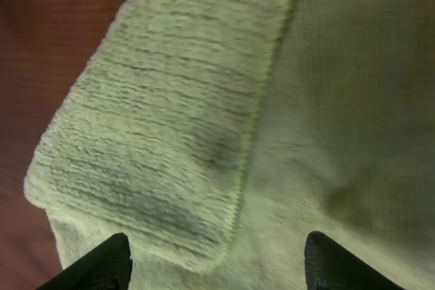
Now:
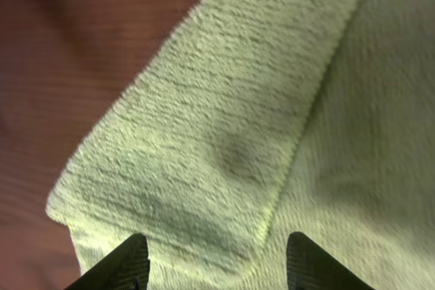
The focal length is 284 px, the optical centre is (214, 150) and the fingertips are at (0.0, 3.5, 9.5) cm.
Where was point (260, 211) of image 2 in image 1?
[225, 195]
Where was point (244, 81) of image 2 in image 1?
[198, 61]
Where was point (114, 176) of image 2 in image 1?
[84, 165]
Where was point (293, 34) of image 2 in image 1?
[240, 8]
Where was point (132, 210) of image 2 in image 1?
[103, 199]
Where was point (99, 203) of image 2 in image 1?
[71, 193]
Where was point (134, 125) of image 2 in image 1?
[97, 112]
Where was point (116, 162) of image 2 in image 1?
[85, 151]
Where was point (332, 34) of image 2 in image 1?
[278, 6]
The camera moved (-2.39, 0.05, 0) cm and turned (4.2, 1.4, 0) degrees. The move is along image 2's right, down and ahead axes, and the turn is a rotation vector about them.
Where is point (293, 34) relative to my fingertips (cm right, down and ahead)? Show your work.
Same point in image 1: (240, 8)
Lens distortion: small
Corrected for the turn = (240, 8) rotated by (-4.2, -1.4, 0) degrees = (232, 33)
Parallax in x = 232 - 293 = -61 px
Pixels from centre = 232 - 214 = 18 px
Depth = (focal length × move right - pixels from centre × move ahead) / parallax = (284 × (-2.39) - 18 × 0) / (-61) = (-678.76 - 0) / (-61) = -678.76 / (-61) = 11.1 cm
Right of the camera = (x - centre x) × depth / focal length = (293 - 214) × 11.1 / 284 = 3.1 cm
Down from the camera = (y - centre y) × depth / focal length = (34 - 150) × 11.1 / 284 = -4.5 cm
Offset = (right, down, depth) - fingertips = (3.1, -4.5, 11.1) - (0.0, 3.5, 9.5) = (3.1, -8.0, 1.6) cm
Would the fingertips close on that exact spot? no
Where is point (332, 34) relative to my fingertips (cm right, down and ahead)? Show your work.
Same point in image 1: (278, 6)
Lens distortion: small
Corrected for the turn = (278, 6) rotated by (-4.2, -1.4, 0) degrees = (269, 32)
Parallax in x = 269 - 332 = -63 px
Pixels from centre = 269 - 214 = 55 px
Depth = (focal length × move right - pixels from centre × move ahead) / parallax = (284 × (-2.39) - 55 × 0) / (-63) = (-678.76 - 0) / (-63) = -678.76 / (-63) = 10.8 cm
Right of the camera = (x - centre x) × depth / focal length = (332 - 214) × 10.8 / 284 = 4.5 cm
Down from the camera = (y - centre y) × depth / focal length = (34 - 150) × 10.8 / 284 = -4.4 cm
Offset = (right, down, depth) - fingertips = (4.5, -4.4, 10.8) - (0.0, 3.5, 9.5) = (4.5, -7.9, 1.3) cm
Would the fingertips close on that exact spot? no
